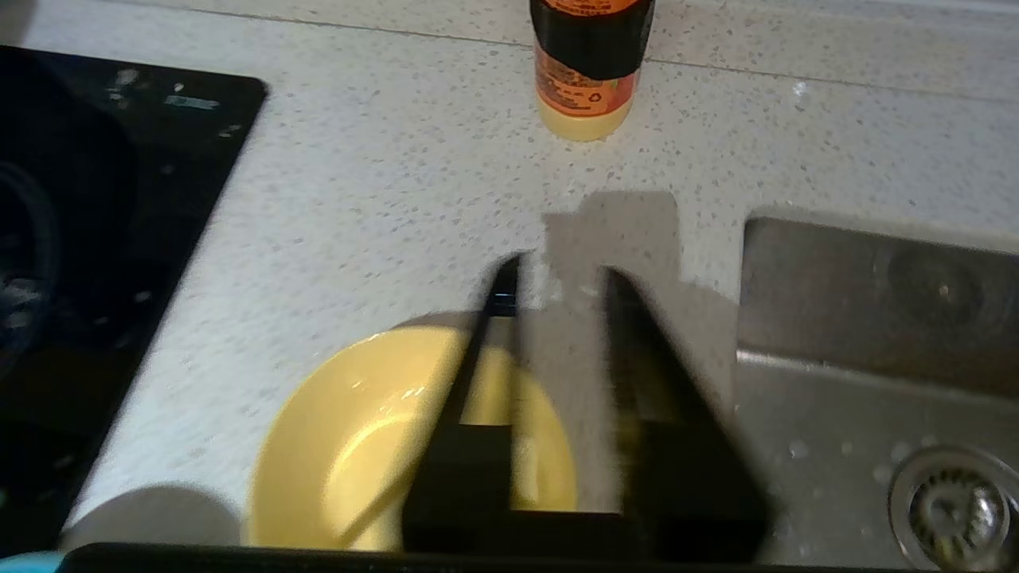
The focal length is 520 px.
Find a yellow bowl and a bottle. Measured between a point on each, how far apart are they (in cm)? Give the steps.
Yellow bowl: pixel (352, 426), depth ≈ 22.3 cm
Bottle: pixel (589, 30), depth ≈ 21.8 cm
Difference in the image plane ≈ 19.8 cm
Depth difference = 22.3 − 21.8 = 0.5 cm
Total distance = √(difference in the image plane² + depth difference²) = √(19.8² + 0.5²) = 19.8 cm
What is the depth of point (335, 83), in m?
0.32
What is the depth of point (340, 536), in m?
0.20
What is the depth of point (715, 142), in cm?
27.5
